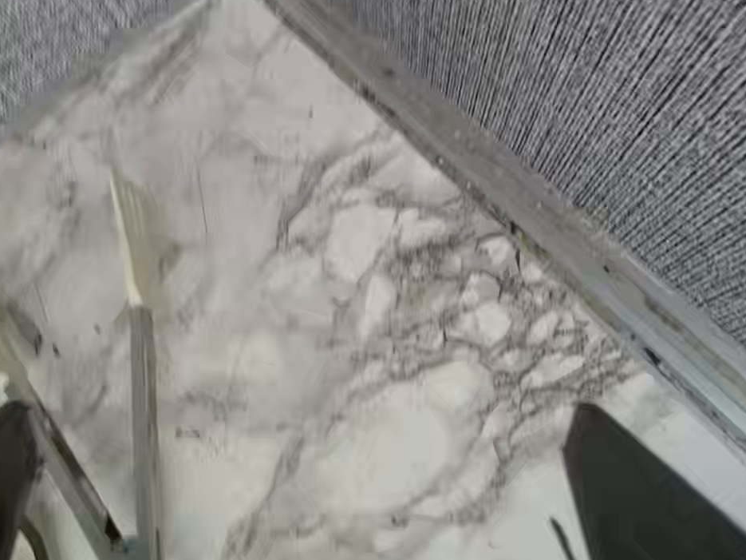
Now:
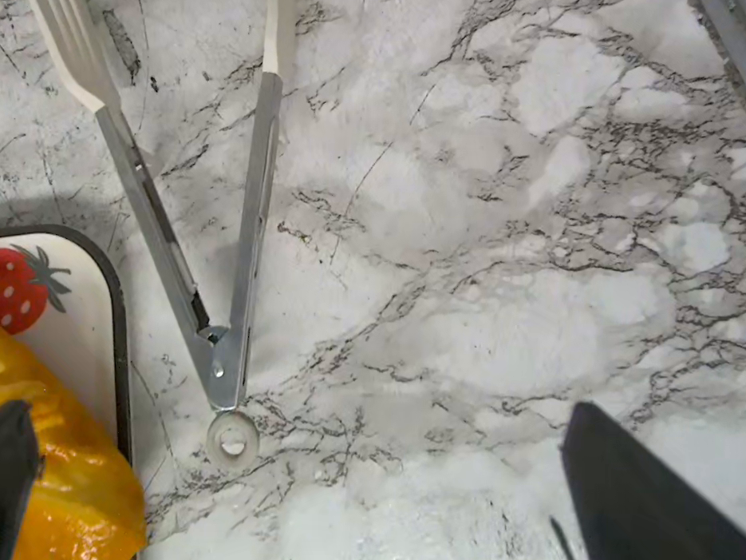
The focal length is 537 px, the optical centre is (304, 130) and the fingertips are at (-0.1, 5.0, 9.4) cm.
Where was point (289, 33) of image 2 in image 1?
[152, 272]
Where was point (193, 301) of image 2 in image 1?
[106, 526]
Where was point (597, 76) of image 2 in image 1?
[380, 225]
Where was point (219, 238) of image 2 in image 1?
[127, 464]
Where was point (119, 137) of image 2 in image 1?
[27, 404]
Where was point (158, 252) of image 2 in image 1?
[71, 495]
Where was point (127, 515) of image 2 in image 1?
out of view
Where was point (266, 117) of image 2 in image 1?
[139, 341]
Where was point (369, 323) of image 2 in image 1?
[267, 491]
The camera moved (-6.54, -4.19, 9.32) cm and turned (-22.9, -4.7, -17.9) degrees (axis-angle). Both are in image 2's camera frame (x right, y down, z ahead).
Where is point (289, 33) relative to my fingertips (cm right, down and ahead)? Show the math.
In image 1: (152, 272)
Lens distortion: small
With the camera's turn undone = (152, 272) rotated by (22.9, 4.7, 17.9) degrees = (198, 11)
Disparity in x = 198 − 289 = -91 px
Pixels from centre = 198 − 304 = -106 px
Depth = (focal length × move right − pixels from centre × move ahead) / disparity = (537 × (-6.54) − (-106) × 9.32) / (-91) = (-3511.98 − (-987.92)) / (-91) = -2524.06 / (-91) = 27.7 cm
Right of the camera ≈ -0.8 cm
Down from the camera ≈ -4.7 cm
Offset = (right, down, depth) − fingertips = (-0.8, -4.7, 27.7) − (-0.1, 5.0, 9.4) = (-0.7, -9.7, 18.3) cm
Between the fingers? no
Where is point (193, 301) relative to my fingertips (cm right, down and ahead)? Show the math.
In image 1: (106, 526)
Lens distortion: small, but non-square pixels can throw off triangulation
Depth by eye ≈ 25.5 cm
Right of the camera ≈ -5.3 cm
Down from the camera ≈ 7.6 cm
Offset = (right, down, depth) − fingertips = (-5.3, 7.6, 25.5) − (-0.1, 5.0, 9.4) = (-5.2, 2.6, 16.1) cm
Between the fingers? no
